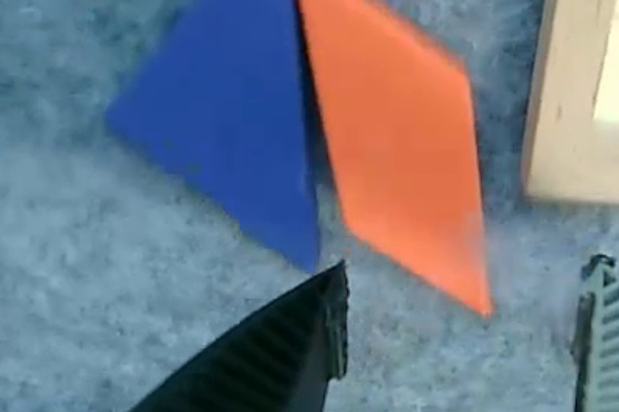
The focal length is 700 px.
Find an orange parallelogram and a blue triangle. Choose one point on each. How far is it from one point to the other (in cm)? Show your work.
Orange parallelogram: at (394, 95), depth ≈ 11.5 cm
Blue triangle: at (213, 108), depth ≈ 11.6 cm
Difference across the image ≈ 3.0 cm
Depth difference = 11.6 − 11.5 = 0.1 cm
Distance = √(difference across the image² + depth difference²) = √(3.0² + 0.1²) = 3.0 cm
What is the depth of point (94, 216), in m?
0.137
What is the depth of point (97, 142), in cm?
13.0
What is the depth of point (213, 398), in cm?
9.4
